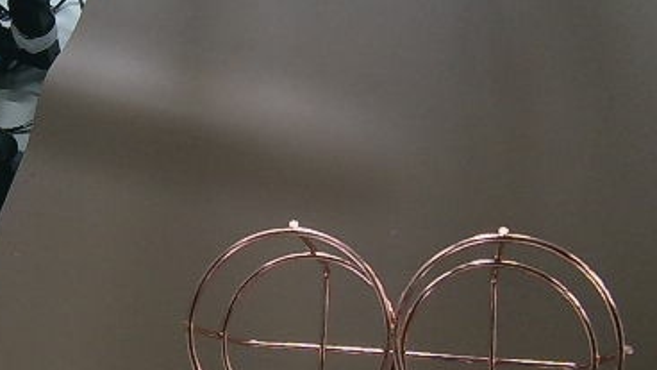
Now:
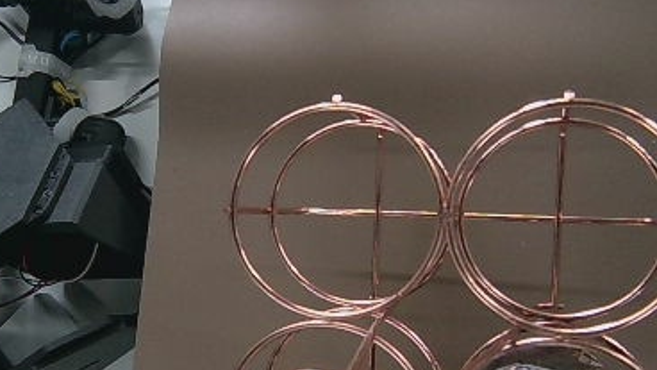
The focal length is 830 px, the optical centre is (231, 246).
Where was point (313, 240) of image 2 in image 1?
[122, 254]
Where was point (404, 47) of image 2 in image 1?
[230, 121]
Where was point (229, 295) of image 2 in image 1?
[46, 284]
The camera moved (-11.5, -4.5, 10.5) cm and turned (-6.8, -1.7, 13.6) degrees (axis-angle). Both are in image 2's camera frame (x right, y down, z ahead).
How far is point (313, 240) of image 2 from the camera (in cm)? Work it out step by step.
Match in image 1: (122, 254)
Lens distortion: small
With the camera's turn undone = (122, 254) rotated by (6.8, 1.7, -13.6) degrees = (140, 179)
Disparity in x = 140 − 313 = -173 px
Pixels from centre = 140 − 231 = -91 px
Depth = (focal length × move right − pixels from centre × move ahead) ÷ disparity = (830 × (-11.5) − (-91) × 10.5) ÷ (-173) = (-9545 − (-955.5)) ÷ (-173) = -8589.5 ÷ (-173) = 49.7 cm
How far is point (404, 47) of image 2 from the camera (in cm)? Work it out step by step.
Match in image 1: (230, 121)
Lens distortion: small
With the camera's turn undone = (230, 121) rotated by (6.8, 1.7, -13.6) degrees = (213, 20)
Disparity in x = 213 − 404 = -191 px
Pixels from centre = 213 − 231 = -18 px
Depth = (focal length × move right − pixels from centre × move ahead) ÷ disparity = (830 × (-11.5) − (-18) × 10.5) ÷ (-191) = (-9545 − (-189)) ÷ (-191) = -9356 ÷ (-191) = 49.0 cm
